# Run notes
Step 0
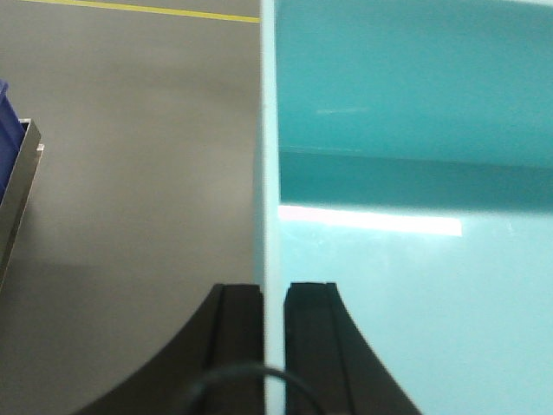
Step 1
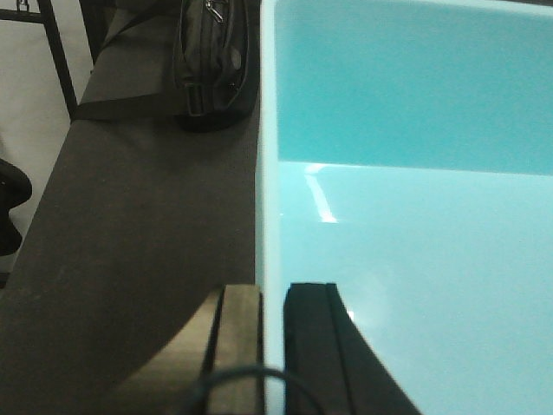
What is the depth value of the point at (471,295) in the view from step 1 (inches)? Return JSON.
{"value_in": 8.4}
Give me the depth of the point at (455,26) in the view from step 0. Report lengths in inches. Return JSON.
{"value_in": 7.4}
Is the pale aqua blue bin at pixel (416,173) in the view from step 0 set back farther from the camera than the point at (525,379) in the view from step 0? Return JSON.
{"value": true}
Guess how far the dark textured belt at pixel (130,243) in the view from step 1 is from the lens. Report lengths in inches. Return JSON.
{"value_in": 19.9}
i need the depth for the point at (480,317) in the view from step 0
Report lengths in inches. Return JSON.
{"value_in": 9.4}
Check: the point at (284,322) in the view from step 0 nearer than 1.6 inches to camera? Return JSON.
{"value": false}
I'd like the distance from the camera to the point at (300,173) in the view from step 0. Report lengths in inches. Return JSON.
{"value_in": 13.4}
